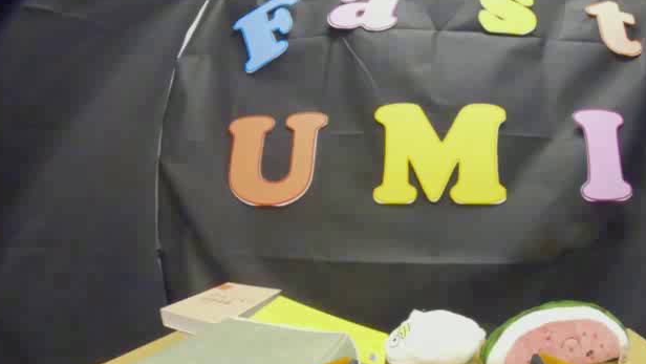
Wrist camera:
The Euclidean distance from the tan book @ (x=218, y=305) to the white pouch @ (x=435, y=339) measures 42.6 centimeters.
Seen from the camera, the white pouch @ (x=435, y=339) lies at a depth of 50.4 centimeters.
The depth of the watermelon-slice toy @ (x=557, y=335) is 41.3 centimeters.
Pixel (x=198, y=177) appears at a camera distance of 105.5 centimeters.
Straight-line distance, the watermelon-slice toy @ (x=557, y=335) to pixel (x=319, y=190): 70.9 centimeters.
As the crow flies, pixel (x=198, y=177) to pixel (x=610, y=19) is 148.2 centimeters.
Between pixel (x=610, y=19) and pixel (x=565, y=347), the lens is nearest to pixel (x=565, y=347).
